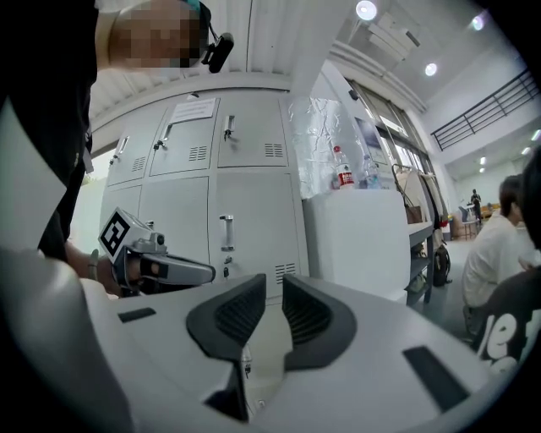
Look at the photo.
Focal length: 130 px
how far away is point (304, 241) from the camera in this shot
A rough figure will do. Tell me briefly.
Measured from the camera, point (304, 241) is 424 mm away.
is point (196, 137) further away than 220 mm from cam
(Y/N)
Y.
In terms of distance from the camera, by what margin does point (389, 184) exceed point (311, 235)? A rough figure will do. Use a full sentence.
The camera's distance to point (389, 184) is greater than its distance to point (311, 235) by 746 mm.
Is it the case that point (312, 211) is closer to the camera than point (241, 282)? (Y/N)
N.
